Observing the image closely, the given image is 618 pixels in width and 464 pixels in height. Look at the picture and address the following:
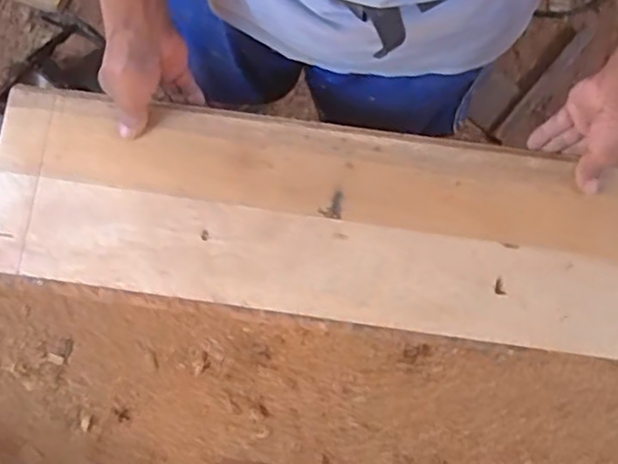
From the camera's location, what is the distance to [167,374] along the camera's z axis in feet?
3.50

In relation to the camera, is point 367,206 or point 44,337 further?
point 44,337

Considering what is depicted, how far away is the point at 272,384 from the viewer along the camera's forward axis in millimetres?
1053

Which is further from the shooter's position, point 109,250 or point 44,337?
point 44,337

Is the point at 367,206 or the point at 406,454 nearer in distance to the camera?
the point at 367,206

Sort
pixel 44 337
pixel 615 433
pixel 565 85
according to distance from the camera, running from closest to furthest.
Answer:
1. pixel 615 433
2. pixel 44 337
3. pixel 565 85

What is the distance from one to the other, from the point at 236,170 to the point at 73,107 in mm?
181

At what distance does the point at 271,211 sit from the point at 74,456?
0.67m

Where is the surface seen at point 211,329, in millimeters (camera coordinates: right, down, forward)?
(-156, 154, 1068)

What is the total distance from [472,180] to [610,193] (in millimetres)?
136

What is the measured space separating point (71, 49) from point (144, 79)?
0.78 m

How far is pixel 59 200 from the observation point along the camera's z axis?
659 mm

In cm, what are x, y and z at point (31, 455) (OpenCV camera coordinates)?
(-45.2, 36.1, 109.3)

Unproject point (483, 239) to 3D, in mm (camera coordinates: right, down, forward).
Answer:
(172, 7, 674)

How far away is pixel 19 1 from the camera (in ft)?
4.27

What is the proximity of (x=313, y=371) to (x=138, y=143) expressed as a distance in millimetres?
512

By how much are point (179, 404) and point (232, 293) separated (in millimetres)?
491

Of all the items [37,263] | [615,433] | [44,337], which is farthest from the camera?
[44,337]

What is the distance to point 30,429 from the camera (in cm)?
110.1

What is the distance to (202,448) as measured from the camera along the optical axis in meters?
1.06

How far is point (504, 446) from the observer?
38.05 inches

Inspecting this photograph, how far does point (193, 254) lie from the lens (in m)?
0.67

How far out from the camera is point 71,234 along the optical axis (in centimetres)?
65.6
